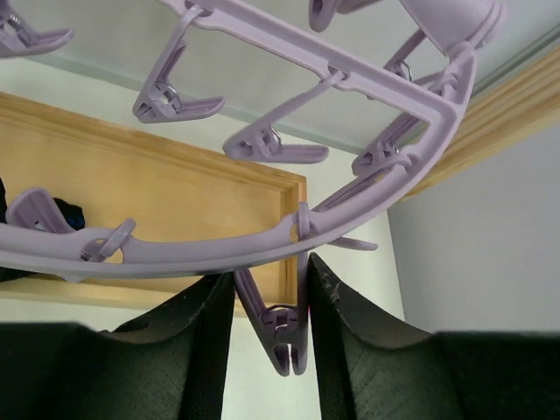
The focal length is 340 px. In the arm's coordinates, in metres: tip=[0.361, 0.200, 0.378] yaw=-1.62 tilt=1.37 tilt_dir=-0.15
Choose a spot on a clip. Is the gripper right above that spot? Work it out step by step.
Clip: pixel (282, 337)
Going straight down, the gripper lands at: (271, 259)
Error right in the image ≈ 0.005 m
Error up in the image ≈ -0.032 m
Image right, in the arm's axes = (cos(yaw), sin(yaw)) = (cos(-1.62), sin(-1.62)) = (-0.049, -0.999)
Image up, in the arm's axes = (-sin(yaw), cos(yaw)) = (0.999, -0.049)
Move = error right × image right + error up × image up = 0.005 × (-0.049, -0.999) + (-0.032) × (0.999, -0.049) = (-0.032, -0.003) m
Target = tip + move = (0.361, 0.200) + (-0.032, -0.003) = (0.329, 0.197) m
Length of the move = √((-0.032)² + (-0.003)²) = 0.032 m
Lined up (within 0.02 m)? 0.032 ≥ 0.02, so no
